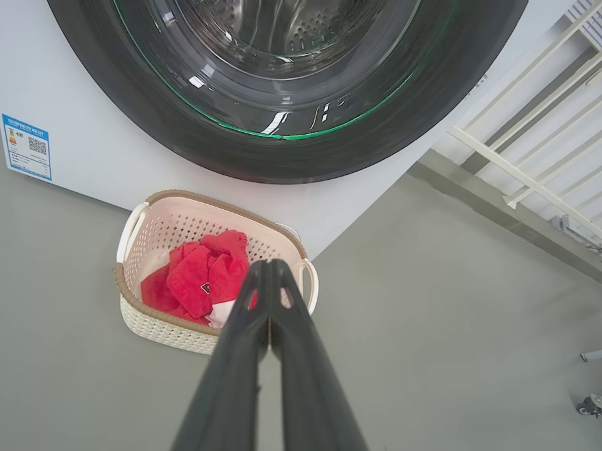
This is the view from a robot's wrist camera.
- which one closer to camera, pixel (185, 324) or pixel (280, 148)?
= pixel (185, 324)
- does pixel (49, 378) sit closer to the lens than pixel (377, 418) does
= Yes.
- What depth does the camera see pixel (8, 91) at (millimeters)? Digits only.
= 385
